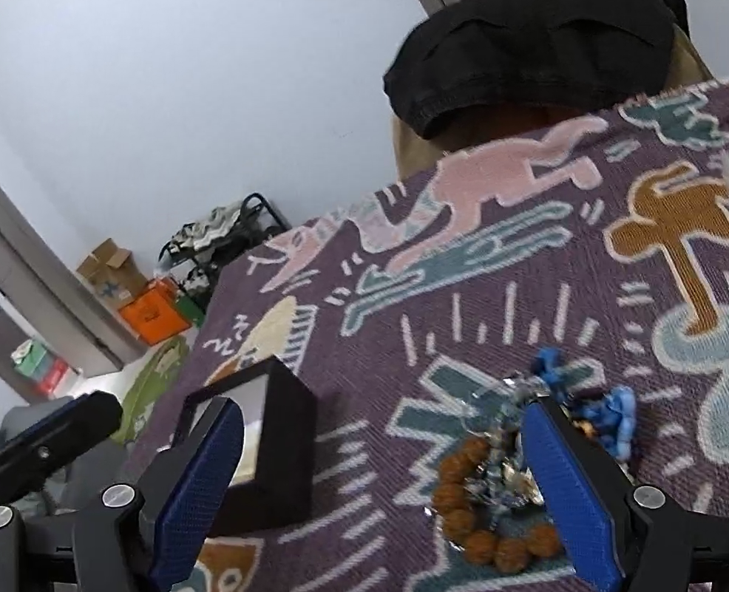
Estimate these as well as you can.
In the comparison between pixel column 231, row 91 and the box seen at column 268, row 450, the closer to the camera is the box seen at column 268, row 450.
Between pixel column 477, row 491 and pixel column 178, row 298, the greater distance from the camera belongs to pixel column 178, row 298.
The box seen at column 268, row 450 and pixel column 242, row 316 sit about 302 mm from each other.
From the look of it, pixel column 167, row 319 is 2532 mm from the camera.
The segment joining pixel column 306, row 57 and pixel column 231, row 91 has a length of 359 mm.
Of pixel column 375, row 318 and pixel column 306, row 57, the one in front from the camera's view is pixel column 375, row 318.
